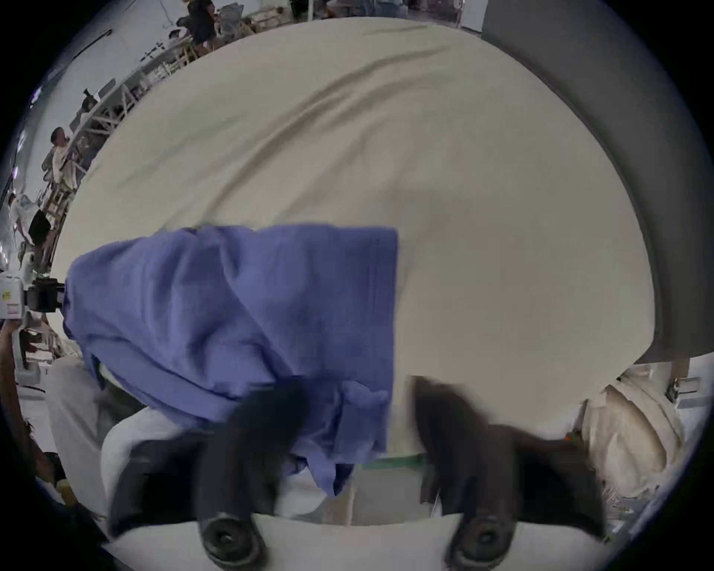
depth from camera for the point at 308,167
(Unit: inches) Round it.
approx. 6 inches

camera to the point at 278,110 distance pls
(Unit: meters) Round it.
approx. 0.18 meters

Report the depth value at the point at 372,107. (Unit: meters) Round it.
approx. 0.18 meters

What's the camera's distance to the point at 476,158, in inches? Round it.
approx. 6 inches

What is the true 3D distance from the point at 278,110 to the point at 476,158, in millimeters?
approx. 224 millimeters

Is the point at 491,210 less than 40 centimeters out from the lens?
yes

